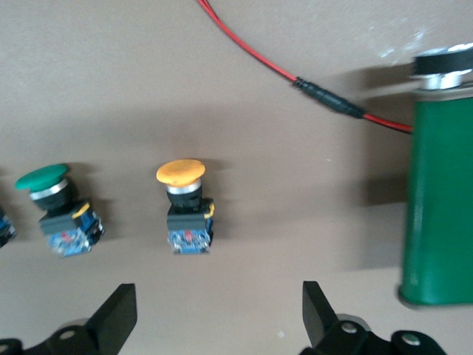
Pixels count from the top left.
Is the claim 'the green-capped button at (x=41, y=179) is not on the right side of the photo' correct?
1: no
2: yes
2
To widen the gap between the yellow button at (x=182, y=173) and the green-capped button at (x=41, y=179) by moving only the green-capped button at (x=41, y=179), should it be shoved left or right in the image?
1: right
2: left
2
